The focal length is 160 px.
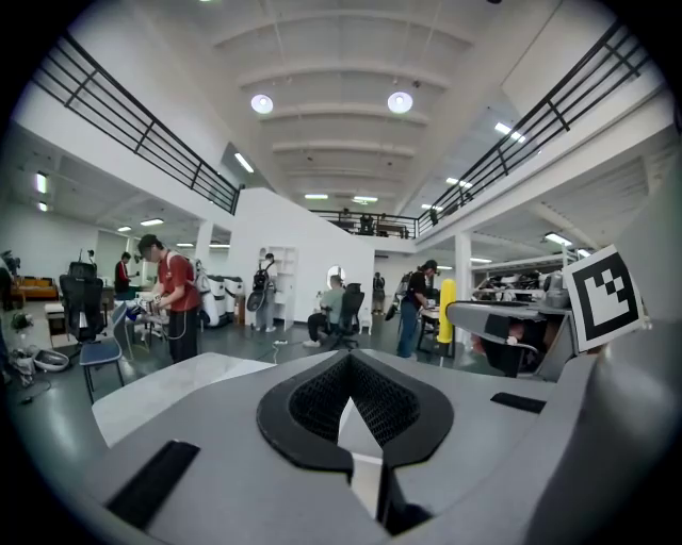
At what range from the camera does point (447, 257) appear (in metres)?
5.559

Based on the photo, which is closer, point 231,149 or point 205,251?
point 205,251

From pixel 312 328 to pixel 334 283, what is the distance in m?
0.804

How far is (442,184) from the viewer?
5408 mm

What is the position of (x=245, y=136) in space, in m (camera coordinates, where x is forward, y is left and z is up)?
(3.363, 2.844, 3.877)

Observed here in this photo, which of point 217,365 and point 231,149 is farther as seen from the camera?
point 231,149

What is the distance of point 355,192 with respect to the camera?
7.001 metres

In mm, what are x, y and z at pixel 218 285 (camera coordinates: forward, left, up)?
(2644, 2430, -271)

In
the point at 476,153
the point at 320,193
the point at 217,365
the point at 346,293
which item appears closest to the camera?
the point at 217,365

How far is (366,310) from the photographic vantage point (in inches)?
138.10

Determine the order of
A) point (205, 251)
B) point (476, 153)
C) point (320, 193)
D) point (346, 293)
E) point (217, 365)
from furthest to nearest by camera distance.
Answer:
point (320, 193), point (476, 153), point (205, 251), point (346, 293), point (217, 365)

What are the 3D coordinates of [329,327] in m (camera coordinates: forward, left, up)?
(2.411, 0.236, -0.862)

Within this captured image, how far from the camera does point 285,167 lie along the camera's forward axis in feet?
18.204

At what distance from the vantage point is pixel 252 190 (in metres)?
3.664

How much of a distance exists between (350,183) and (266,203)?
4152 mm

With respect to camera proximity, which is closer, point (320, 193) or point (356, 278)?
point (356, 278)

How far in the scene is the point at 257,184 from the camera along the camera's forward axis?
18.171 ft

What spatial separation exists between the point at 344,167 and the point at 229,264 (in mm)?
5202

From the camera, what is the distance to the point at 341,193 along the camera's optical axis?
7.009 m

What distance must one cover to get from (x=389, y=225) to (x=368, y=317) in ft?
11.290

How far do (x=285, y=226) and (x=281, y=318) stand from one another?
7.139ft

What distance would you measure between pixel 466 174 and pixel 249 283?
5.437 meters

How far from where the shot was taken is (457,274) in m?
2.876
